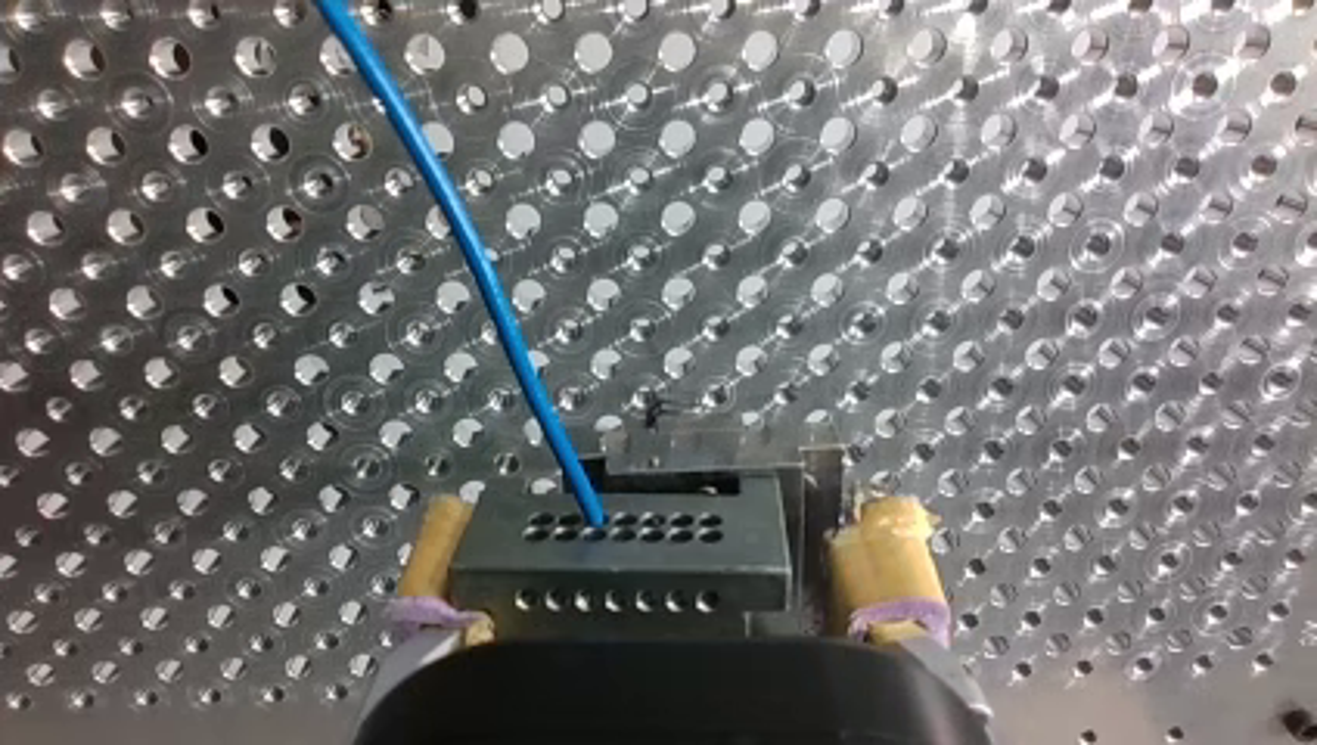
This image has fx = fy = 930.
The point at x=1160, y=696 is 0 mm above the tabletop.
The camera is 238 mm above the tabletop.
